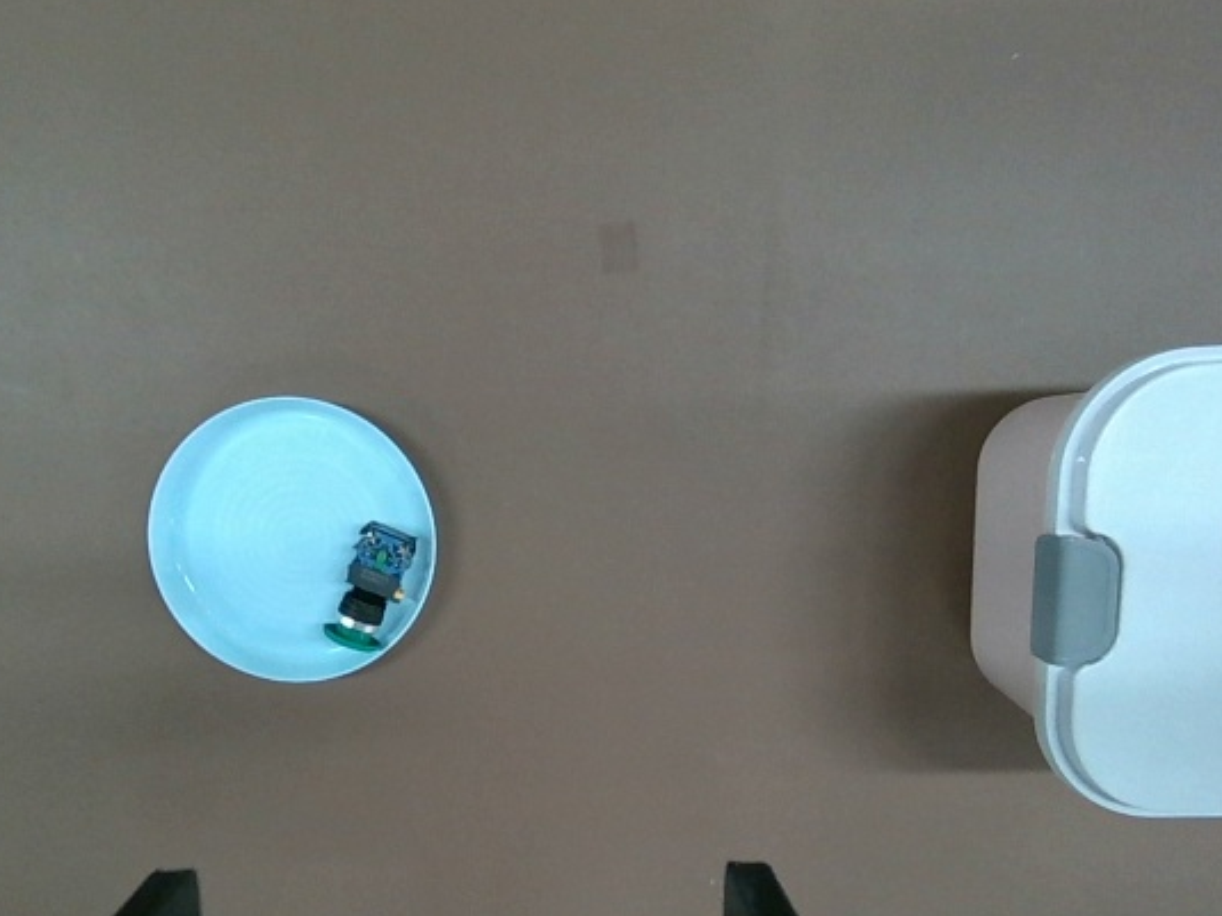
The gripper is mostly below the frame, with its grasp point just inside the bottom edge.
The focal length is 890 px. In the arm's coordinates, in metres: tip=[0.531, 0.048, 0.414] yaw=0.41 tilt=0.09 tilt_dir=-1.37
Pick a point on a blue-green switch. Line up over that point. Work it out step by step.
Blue-green switch: at (378, 579)
Going straight down, the gripper lands at: (519, 532)
Gap right in the picture ≈ -0.088 m
Gap up in the picture ≈ -0.023 m
Picture right, in the arm's axes = (cos(yaw), sin(yaw)) = (cos(0.41), sin(0.41)) = (0.917, 0.399)
Picture up, in the arm's axes = (-sin(yaw), cos(yaw)) = (-0.399, 0.917)
Move = gap right × picture right + gap up × picture up = -0.088 × (0.917, 0.399) + (-0.023) × (-0.399, 0.917) = (-0.072, -0.056) m
Goal = tip + move = (0.531, 0.048) + (-0.072, -0.056) = (0.459, -0.008) m
Length of the move = √((-0.072)² + (-0.056)²) = 0.091 m
Lined up already (within 0.02 m)? 0.091 ≥ 0.02, so no
